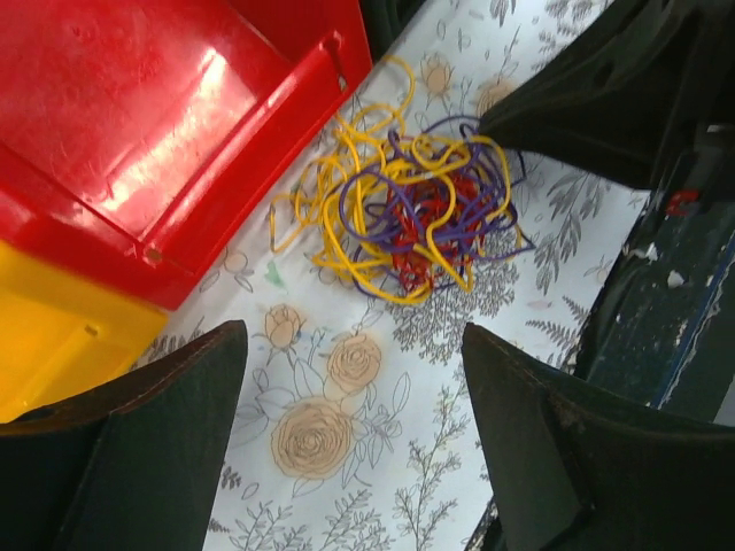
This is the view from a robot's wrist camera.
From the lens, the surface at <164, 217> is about 14.4 cm away.
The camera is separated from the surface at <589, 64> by 15.7 cm.
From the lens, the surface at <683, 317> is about 29.2 cm away.
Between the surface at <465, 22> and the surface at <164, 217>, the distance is 17.3 cm.
